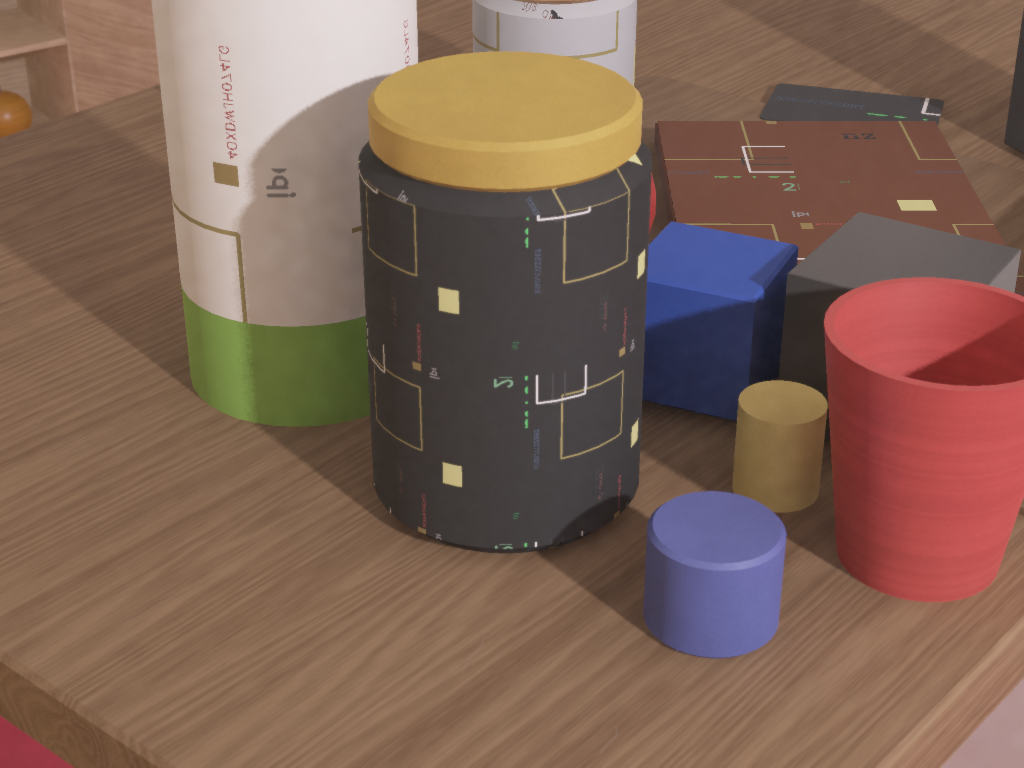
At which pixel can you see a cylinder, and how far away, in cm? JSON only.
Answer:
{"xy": [713, 574], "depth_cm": 49.2}

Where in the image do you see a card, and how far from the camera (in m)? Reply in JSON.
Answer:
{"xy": [846, 105], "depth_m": 0.892}

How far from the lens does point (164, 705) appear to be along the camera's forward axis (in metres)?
0.490

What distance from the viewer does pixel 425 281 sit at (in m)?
0.507

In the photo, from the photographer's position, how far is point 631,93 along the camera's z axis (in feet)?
1.704

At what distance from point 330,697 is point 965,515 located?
7.49 inches

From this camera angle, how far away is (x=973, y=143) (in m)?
0.856

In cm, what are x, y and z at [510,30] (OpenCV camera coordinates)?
(-0.1, -15.7, 77.8)

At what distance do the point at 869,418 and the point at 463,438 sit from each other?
0.120 m

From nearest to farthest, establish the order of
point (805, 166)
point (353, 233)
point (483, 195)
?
point (483, 195) < point (353, 233) < point (805, 166)

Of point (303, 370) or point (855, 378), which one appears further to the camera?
point (303, 370)

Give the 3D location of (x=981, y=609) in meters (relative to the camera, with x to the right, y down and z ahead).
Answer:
(0.141, 0.068, 0.528)

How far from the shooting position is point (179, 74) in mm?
572

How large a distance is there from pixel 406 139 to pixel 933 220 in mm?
322

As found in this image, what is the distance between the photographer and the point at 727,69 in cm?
95.0

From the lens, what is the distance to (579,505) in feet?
1.789

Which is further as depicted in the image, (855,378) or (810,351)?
(810,351)

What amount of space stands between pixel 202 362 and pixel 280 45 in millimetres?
130

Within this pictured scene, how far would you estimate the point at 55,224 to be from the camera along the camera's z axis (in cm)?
77.3
